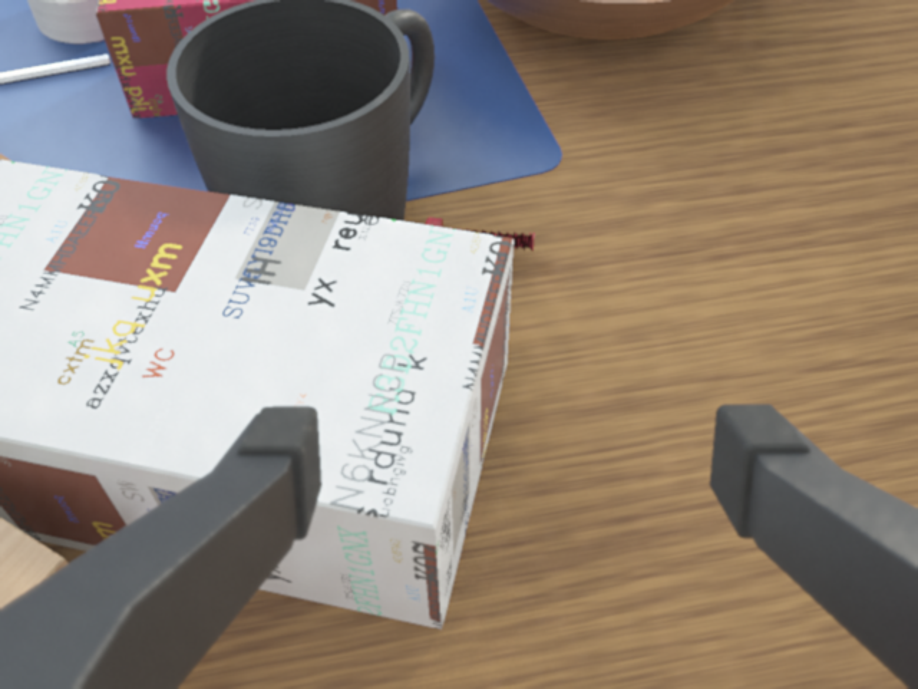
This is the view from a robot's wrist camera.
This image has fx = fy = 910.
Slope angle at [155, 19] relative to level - 90°
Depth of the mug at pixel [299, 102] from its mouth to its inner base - 7.0 cm
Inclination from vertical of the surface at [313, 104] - 5°
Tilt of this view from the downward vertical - 39°
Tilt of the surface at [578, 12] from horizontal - 64°
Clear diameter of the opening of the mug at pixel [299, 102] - 7.9 cm
